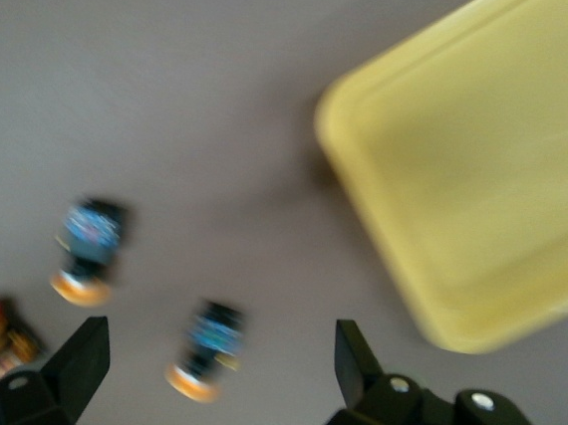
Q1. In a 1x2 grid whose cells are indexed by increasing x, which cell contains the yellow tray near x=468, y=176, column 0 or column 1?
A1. Column 1.

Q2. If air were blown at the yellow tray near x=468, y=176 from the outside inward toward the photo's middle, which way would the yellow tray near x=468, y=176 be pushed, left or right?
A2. Left.

